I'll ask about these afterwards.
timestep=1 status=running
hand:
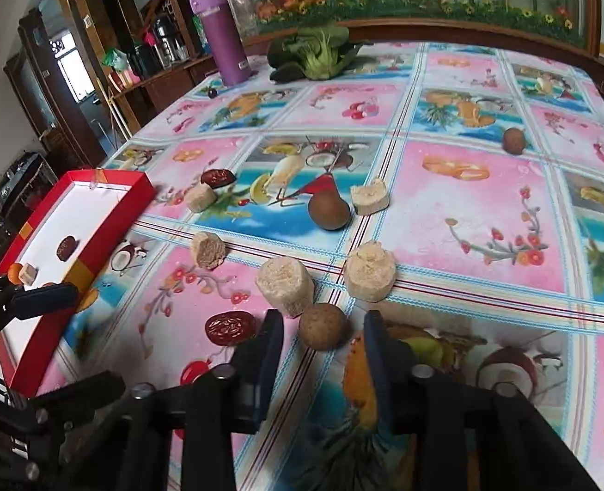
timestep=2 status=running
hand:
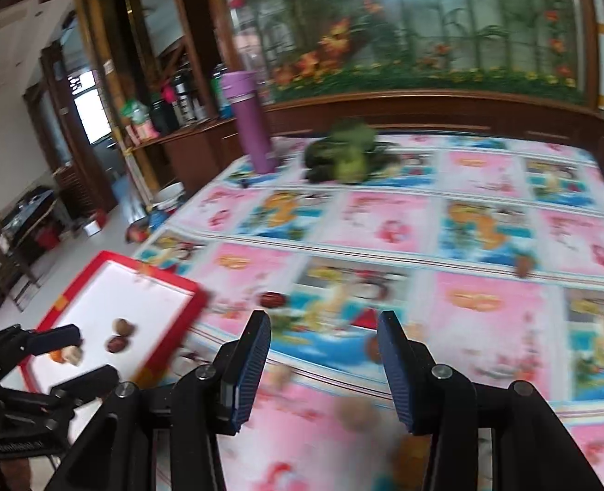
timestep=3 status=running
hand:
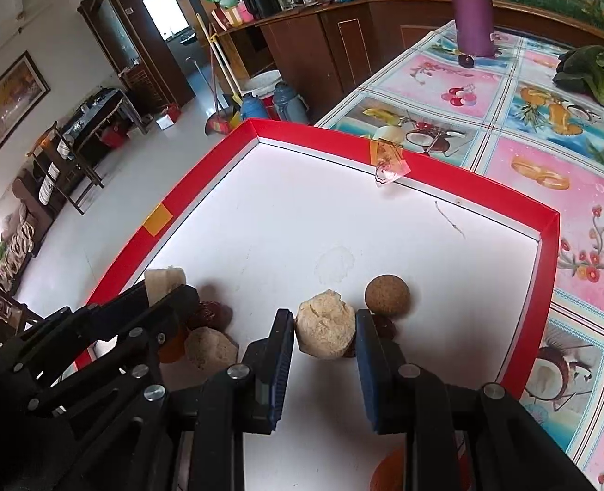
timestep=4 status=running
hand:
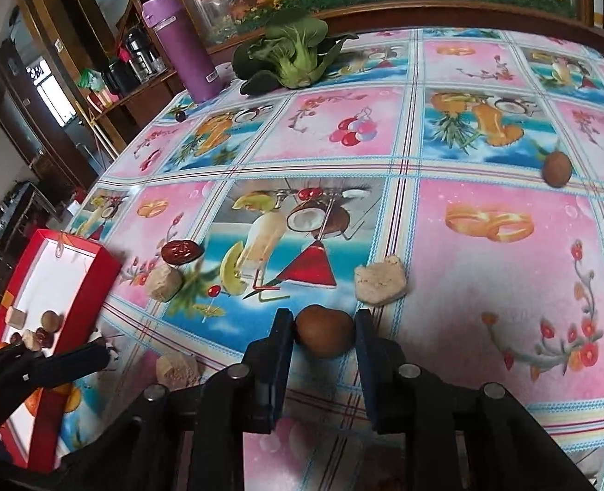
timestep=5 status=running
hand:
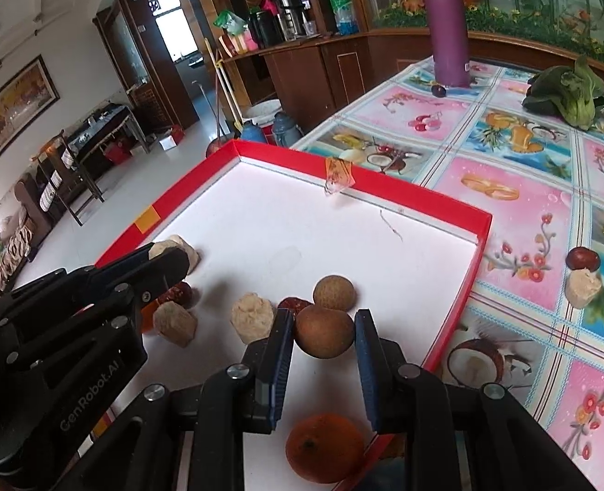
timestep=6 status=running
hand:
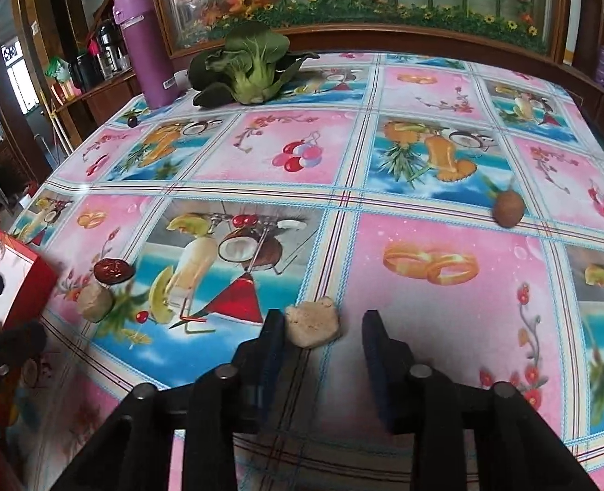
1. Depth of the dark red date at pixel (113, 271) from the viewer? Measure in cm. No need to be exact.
Estimated at 16 cm.
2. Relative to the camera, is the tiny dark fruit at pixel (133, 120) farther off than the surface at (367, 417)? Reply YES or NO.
YES
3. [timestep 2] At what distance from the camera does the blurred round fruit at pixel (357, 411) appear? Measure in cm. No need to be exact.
Close to 19 cm.
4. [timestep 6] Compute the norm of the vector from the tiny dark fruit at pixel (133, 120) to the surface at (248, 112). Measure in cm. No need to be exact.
Somewhere around 21 cm.
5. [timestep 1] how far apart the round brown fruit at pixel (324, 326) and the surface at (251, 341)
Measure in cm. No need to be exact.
Straight line: 4 cm.
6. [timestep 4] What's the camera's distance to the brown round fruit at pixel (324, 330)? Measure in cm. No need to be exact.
Maybe 11 cm.
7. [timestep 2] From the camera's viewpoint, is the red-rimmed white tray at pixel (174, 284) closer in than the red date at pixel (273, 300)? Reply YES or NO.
NO
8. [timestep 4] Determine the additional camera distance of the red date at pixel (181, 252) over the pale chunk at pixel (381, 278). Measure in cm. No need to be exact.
That's about 6 cm.
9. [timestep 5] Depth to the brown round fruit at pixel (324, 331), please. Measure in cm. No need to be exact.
Close to 11 cm.
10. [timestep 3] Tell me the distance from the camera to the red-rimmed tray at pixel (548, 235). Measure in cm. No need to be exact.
Around 12 cm.
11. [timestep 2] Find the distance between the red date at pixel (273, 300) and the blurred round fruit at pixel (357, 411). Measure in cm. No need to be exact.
Around 14 cm, point to point.
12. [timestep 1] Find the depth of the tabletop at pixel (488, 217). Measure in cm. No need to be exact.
Roughly 15 cm.
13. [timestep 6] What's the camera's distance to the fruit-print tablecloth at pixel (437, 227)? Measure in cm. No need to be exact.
Maybe 16 cm.
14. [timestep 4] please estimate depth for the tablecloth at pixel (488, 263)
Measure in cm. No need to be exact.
Roughly 12 cm.
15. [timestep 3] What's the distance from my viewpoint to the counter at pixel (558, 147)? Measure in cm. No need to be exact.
Estimated at 16 cm.
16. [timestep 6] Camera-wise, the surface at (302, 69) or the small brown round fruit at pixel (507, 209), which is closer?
The closer one is the small brown round fruit at pixel (507, 209).
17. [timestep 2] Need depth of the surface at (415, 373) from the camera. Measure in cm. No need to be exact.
Somewhere near 7 cm.
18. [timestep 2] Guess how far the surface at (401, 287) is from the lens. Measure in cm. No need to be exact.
27 cm from the camera.
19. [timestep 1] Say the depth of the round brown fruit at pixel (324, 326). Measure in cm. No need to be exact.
Close to 12 cm.
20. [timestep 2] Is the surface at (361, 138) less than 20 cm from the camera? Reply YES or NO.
NO
